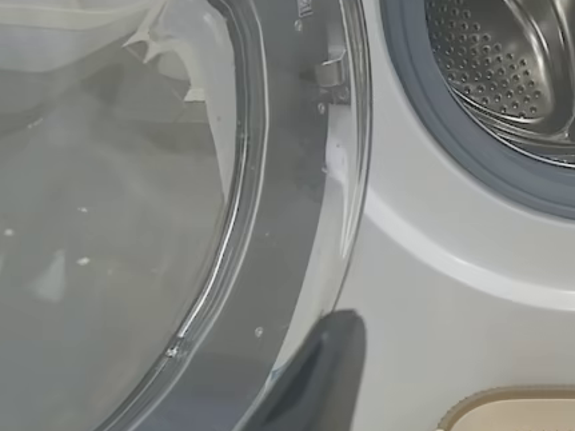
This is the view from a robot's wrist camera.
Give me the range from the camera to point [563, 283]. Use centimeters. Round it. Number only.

51

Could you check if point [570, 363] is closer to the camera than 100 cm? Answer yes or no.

Yes

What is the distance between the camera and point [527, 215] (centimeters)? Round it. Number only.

49

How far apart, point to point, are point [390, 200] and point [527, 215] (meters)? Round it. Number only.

0.11

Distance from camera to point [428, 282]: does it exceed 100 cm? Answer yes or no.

No

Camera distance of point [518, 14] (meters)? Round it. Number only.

0.73

